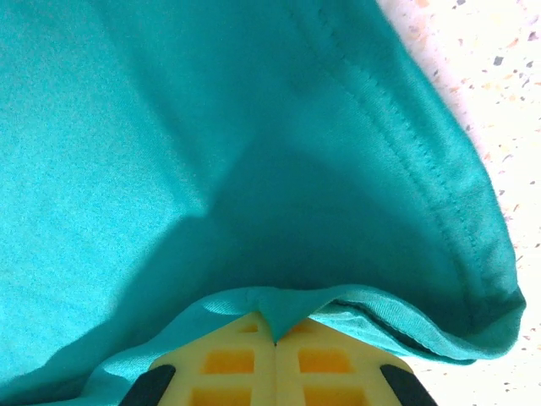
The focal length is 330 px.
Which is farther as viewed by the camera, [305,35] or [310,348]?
[305,35]

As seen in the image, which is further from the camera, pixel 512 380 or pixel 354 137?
pixel 512 380

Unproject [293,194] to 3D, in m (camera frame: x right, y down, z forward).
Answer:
(0.008, -0.004, 0.114)

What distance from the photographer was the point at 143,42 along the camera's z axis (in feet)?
0.313

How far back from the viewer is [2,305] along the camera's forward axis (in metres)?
0.156

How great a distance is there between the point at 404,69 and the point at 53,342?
7.88 inches

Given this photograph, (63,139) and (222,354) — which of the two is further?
(63,139)

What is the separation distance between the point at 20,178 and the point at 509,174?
0.560ft

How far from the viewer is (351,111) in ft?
0.325

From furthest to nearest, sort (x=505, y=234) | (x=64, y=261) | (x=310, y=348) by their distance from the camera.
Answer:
(x=64, y=261) → (x=505, y=234) → (x=310, y=348)

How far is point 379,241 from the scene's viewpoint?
0.119m

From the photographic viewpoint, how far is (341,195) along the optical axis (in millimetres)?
113

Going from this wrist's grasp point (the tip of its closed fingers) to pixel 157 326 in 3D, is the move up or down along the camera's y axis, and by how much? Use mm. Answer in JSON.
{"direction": "down", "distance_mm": 21}

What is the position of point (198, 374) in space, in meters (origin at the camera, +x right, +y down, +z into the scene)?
(-0.014, 0.031, 0.061)

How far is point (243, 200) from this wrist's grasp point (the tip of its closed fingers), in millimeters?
46

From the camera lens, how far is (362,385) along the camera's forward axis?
0.057m

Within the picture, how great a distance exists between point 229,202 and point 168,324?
71 mm

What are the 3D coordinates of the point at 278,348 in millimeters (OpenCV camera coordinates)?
(1, 30, 70)

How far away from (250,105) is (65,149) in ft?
0.224

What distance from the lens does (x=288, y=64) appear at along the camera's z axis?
95 millimetres

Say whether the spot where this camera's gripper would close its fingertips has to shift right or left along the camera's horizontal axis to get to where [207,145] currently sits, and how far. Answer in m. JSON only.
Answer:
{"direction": "left", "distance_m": 0.023}

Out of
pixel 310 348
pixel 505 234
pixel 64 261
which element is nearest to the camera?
pixel 310 348

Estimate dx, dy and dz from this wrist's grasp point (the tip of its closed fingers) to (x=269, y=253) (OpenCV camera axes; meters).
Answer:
(-0.002, -0.017, 0.034)

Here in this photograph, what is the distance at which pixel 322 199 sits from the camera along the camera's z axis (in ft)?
0.374

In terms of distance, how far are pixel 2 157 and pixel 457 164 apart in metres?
0.155

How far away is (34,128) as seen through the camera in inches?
4.41

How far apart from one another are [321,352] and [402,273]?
6.7cm
